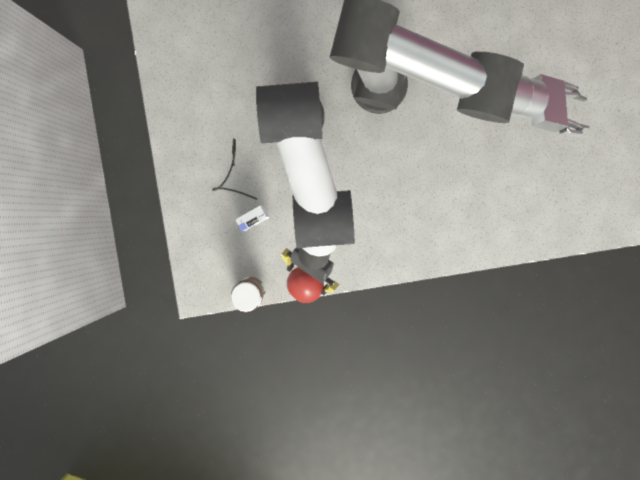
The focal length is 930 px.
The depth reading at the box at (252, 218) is 6.8 ft.
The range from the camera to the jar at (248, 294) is 6.7 ft.
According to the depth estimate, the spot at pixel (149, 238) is 10.2 ft from the camera.
